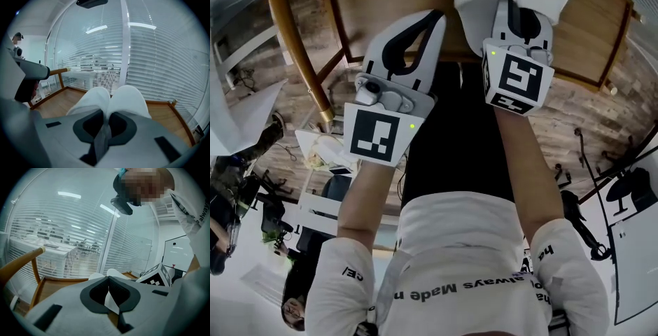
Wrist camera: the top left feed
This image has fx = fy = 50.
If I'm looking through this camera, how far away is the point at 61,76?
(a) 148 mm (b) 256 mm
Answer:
b
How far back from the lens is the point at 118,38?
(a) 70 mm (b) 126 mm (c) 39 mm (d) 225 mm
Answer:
d
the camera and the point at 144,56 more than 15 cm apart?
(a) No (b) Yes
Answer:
b
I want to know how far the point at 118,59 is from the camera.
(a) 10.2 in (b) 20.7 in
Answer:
a
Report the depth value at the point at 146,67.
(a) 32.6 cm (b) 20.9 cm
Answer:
b
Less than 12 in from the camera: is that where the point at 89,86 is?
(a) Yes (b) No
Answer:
b
